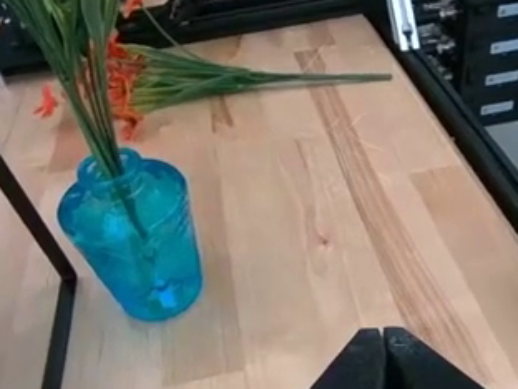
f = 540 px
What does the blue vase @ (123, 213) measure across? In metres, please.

0.067 metres

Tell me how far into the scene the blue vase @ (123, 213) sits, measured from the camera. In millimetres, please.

281 millimetres

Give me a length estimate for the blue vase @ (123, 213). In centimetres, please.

10.4 centimetres

